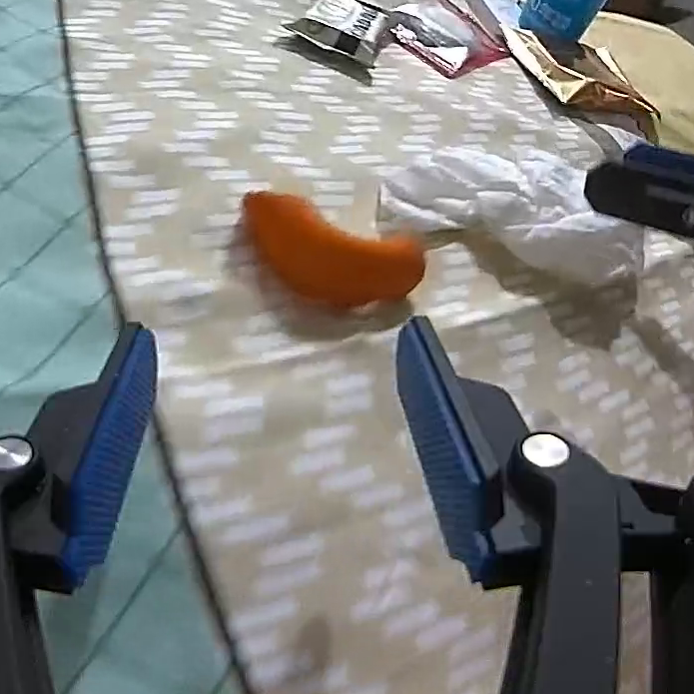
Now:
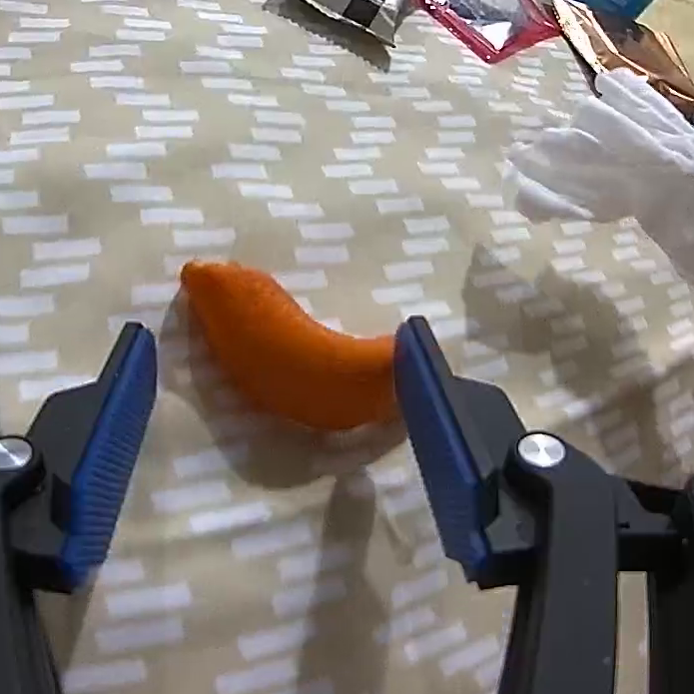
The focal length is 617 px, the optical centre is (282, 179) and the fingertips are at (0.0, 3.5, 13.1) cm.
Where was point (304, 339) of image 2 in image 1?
[331, 237]
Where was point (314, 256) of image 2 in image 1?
[327, 201]
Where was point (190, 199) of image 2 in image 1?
[238, 164]
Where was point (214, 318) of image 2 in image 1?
[267, 224]
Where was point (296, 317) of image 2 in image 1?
[324, 223]
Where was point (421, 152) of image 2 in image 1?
[400, 138]
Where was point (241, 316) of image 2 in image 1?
[288, 219]
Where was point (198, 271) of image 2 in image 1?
[254, 196]
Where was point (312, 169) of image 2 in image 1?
[321, 148]
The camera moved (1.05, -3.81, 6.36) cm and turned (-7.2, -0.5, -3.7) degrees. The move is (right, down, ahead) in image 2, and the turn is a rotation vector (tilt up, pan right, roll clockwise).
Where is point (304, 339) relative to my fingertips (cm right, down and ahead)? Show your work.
Match in image 1: (331, 237)
Lens distortion: small
Corrected for the turn = (331, 237) rotated by (7.2, 0.5, 3.7) degrees = (335, 163)
Parallax in y = 163 - 339 = -176 px
Pixels from centre = 163 - 179 = -16 px
Depth = (focal length * move down - pixels from centre * move ahead) / parallax = (617 * (-3.81) - (-16) * 6.36) / (-176) = (-2350.77 - (-101.76)) / (-176) = -2249.01 / (-176) = 12.8 cm
Right of the camera = (x - centre x) * depth / focal length = (304 - 282) * 12.8 / 617 = 0.5 cm
Down from the camera = (y - centre y) * depth / focal length = (339 - 179) * 12.8 / 617 = 3.3 cm
Offset = (right, down, depth) - fingertips = (0.5, 3.3, 12.8) - (0.0, 3.5, 13.1) = (0.5, -0.2, -0.3) cm
Between the fingers? yes
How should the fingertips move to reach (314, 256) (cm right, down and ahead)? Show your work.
Match in image 1: (327, 201)
Lens distortion: small
Corrected for the turn = (327, 201) rotated by (7.2, 0.5, 3.7) degrees = (334, 126)
Parallax in y = 126 - 256 = -130 px
Pixels from centre = 126 - 179 = -53 px
Depth = (focal length * move down - pixels from centre * move ahead) / parallax = (617 * (-3.81) - (-53) * 6.36) / (-130) = (-2350.77 - (-337.08)) / (-130) = -2013.69 / (-130) = 15.5 cm
Right of the camera = (x - centre x) * depth / focal length = (314 - 282) * 15.5 / 617 = 0.8 cm
Down from the camera = (y - centre y) * depth / focal length = (256 - 179) * 15.5 / 617 = 1.9 cm
Offset = (right, down, depth) - fingertips = (0.8, 1.9, 15.5) - (0.0, 3.5, 13.1) = (0.8, -1.6, 2.4) cm
Between the fingers? no
